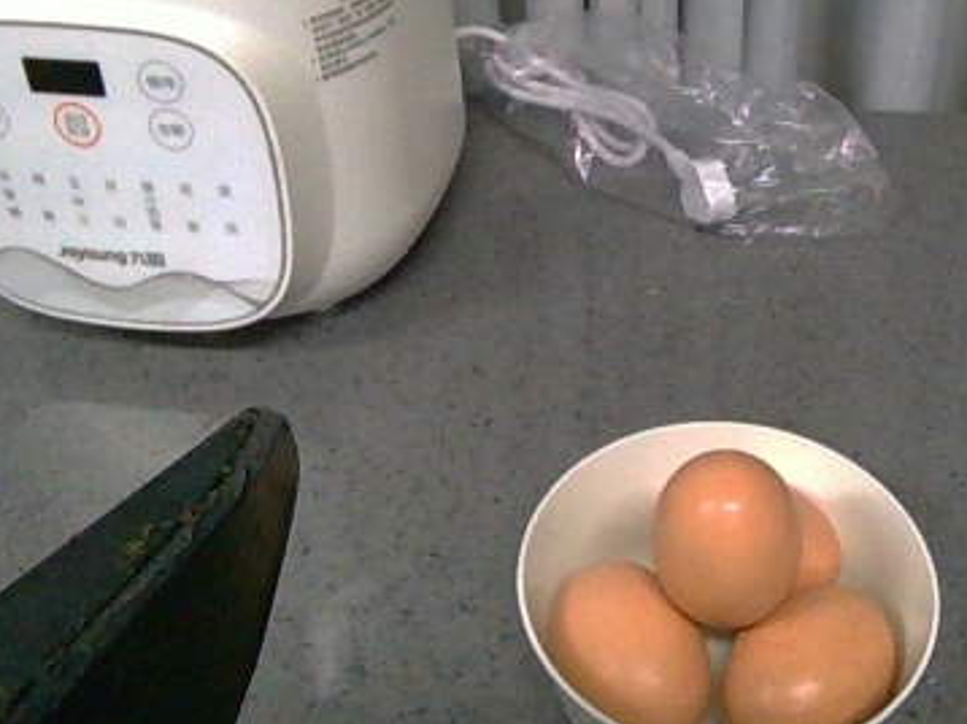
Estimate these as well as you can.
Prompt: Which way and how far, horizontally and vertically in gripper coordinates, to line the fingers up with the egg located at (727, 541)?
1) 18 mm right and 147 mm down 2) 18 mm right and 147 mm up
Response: 1

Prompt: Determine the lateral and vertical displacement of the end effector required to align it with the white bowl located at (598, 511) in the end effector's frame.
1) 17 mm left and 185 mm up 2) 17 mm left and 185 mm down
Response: 2

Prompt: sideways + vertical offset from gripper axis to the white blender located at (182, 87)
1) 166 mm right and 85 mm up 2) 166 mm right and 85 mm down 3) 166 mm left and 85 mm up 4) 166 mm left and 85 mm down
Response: 4

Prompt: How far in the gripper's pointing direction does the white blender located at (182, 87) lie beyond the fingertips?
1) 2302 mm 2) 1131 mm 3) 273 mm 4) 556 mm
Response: 3

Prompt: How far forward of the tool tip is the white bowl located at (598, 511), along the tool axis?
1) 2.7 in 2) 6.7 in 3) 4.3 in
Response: 2

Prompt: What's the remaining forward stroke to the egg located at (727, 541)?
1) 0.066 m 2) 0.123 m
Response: 2

